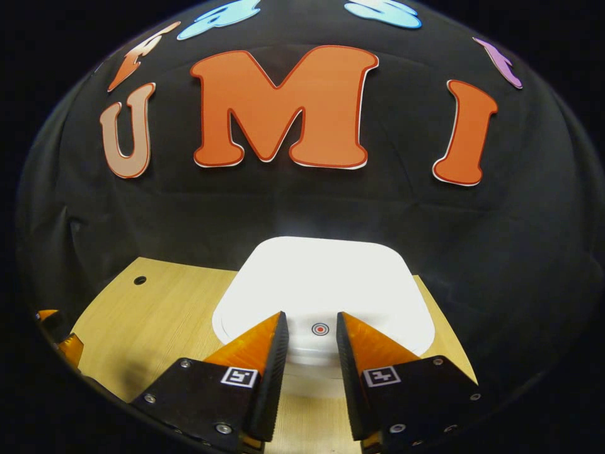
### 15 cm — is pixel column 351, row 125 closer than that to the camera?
no

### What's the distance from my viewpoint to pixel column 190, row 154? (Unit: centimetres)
35.7 cm

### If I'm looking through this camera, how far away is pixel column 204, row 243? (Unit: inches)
21.0 in

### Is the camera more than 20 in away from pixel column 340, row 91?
no

